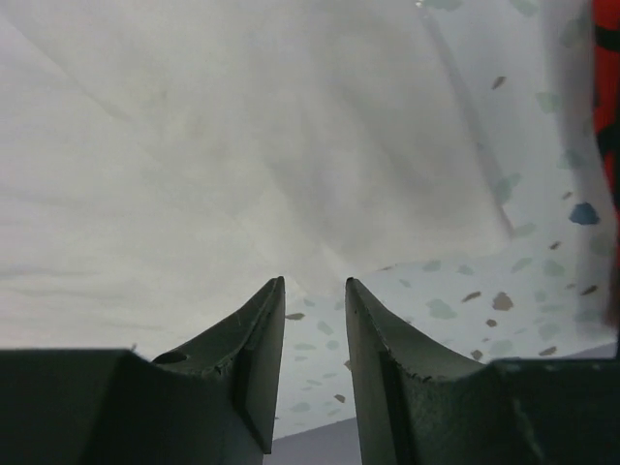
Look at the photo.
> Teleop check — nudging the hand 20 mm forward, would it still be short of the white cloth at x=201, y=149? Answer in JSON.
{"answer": true}
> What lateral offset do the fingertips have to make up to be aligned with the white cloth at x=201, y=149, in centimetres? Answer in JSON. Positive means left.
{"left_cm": 4.7}
